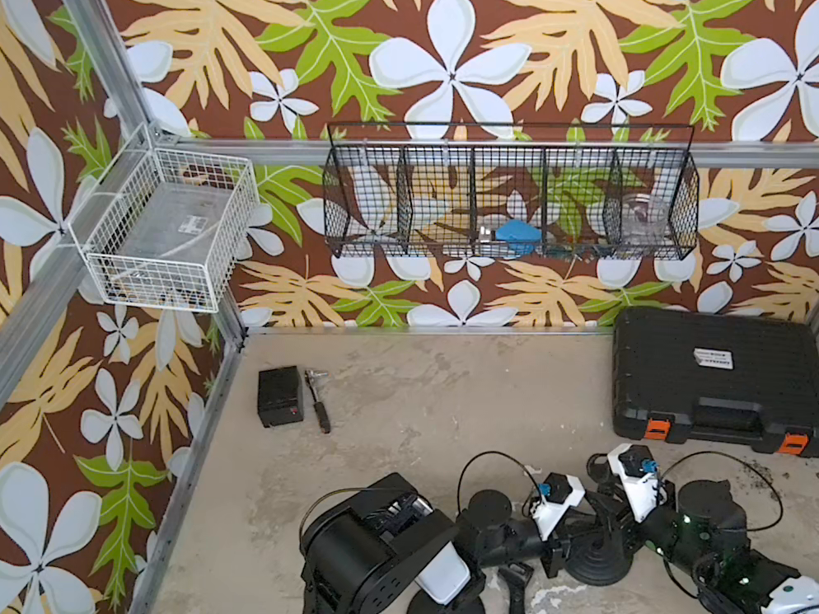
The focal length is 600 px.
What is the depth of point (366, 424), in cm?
109.4
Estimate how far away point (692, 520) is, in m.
0.647
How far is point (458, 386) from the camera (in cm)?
114.5
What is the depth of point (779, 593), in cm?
60.9
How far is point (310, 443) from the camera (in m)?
1.061
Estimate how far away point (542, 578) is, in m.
0.908
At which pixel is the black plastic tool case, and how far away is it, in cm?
(714, 372), 107.4 cm
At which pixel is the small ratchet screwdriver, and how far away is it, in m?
(311, 377), 1.134 m
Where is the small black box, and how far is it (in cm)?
(279, 397), 107.7 cm
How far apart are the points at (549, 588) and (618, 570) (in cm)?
10.6
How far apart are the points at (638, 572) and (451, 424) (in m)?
0.406
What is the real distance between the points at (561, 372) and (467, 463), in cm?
48.1
